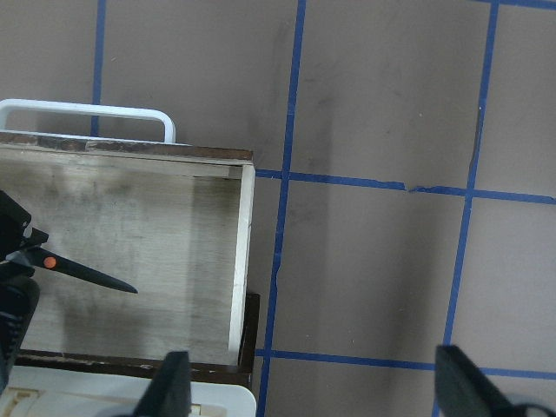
The white bar handle is on the left or the right of the end effector? Return JSON. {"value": "left"}
Am I supposed to move up or down in my camera frame to point at the white bar handle? Return JSON. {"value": "up"}
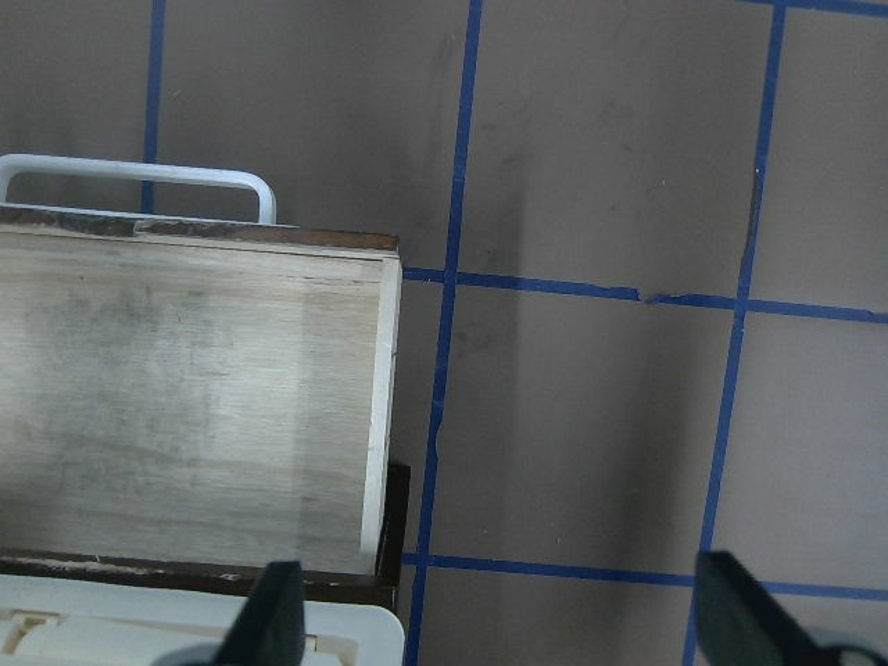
The white bar handle is on the left or the right of the end effector? Return JSON. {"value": "left"}
Am I supposed to move up or down in my camera frame to point at the white bar handle? Return JSON. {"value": "up"}
